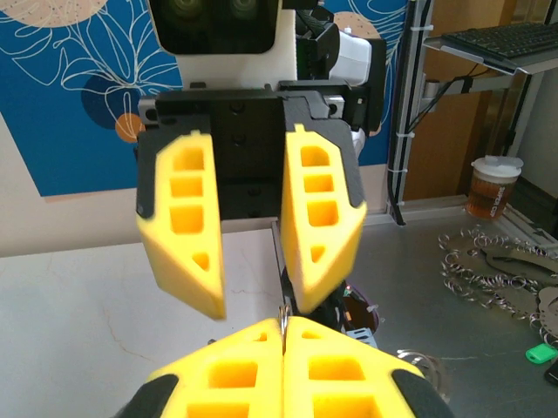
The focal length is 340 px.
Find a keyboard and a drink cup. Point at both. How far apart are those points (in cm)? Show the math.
Keyboard: pixel (510, 39), depth ≈ 59.2 cm
Drink cup: pixel (493, 187), depth ≈ 74.8 cm
Difference across the image ≈ 25.9 cm
Depth difference = 74.8 - 59.2 = 15.6 cm
Distance = √(difference across the image² + depth difference²) = √(25.9² + 15.6²) = 30.2 cm
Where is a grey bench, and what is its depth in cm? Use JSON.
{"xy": [410, 257], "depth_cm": 69.9}
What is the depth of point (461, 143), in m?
1.01
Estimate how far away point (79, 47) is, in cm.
60.2
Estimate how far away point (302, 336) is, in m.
0.08
